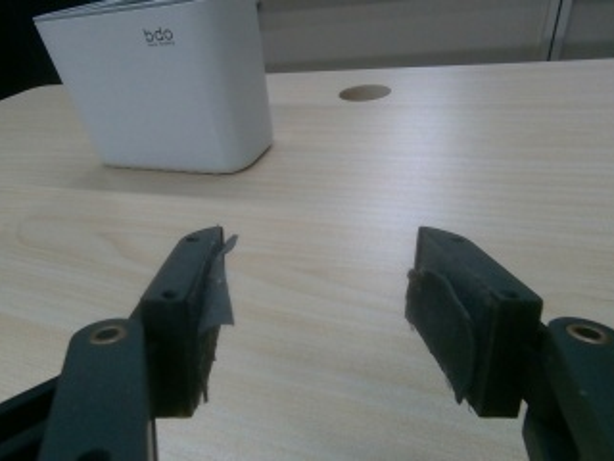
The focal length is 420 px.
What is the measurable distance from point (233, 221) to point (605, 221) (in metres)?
0.194

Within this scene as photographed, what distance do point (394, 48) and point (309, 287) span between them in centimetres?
147.2

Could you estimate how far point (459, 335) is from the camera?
8.0 cm

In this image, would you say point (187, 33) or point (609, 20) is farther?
point (609, 20)

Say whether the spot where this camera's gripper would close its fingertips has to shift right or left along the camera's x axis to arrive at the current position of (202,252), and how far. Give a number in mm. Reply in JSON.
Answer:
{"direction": "left", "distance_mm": 24}

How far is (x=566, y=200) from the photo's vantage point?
0.232 metres

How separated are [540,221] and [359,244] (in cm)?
9.2

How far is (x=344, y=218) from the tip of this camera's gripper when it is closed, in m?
0.129

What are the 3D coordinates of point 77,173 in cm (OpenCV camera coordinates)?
(-18.6, -4.6, 32.7)

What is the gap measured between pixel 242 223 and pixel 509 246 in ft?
0.462

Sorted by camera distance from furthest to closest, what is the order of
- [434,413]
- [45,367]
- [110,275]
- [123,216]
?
[123,216], [110,275], [45,367], [434,413]

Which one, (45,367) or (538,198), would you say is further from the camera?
(538,198)

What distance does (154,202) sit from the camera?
0.275 meters

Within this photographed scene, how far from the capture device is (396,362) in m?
0.159

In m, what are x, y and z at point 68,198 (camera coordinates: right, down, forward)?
(-0.175, -0.023, 0.293)

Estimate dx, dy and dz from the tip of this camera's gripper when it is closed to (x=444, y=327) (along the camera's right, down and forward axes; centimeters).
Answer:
(2.6, 1.3, -2.6)

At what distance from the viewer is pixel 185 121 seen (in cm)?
27.9

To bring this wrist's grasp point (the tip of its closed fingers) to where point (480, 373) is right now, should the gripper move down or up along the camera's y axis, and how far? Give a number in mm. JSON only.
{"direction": "down", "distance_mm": 19}

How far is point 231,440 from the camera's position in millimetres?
139

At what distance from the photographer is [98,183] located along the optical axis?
1.016 feet

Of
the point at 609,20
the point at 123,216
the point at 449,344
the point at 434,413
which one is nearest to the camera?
the point at 449,344

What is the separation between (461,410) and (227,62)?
0.220m

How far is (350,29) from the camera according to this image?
1.477 metres

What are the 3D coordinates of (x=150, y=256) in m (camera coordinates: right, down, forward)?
(-0.087, 0.014, 0.228)

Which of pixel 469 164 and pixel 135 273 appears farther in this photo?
pixel 469 164

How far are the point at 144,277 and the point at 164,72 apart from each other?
0.437 ft

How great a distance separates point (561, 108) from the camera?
32.8 cm
